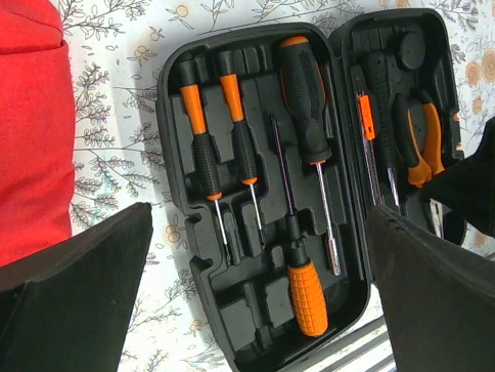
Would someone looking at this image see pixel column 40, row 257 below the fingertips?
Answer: yes
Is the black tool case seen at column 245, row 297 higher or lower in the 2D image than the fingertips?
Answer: lower
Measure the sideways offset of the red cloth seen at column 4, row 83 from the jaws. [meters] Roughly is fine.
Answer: left: 0.13 meters
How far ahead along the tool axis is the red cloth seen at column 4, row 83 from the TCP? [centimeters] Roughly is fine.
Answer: 7 centimeters
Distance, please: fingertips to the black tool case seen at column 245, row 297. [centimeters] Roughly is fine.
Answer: 17 centimeters
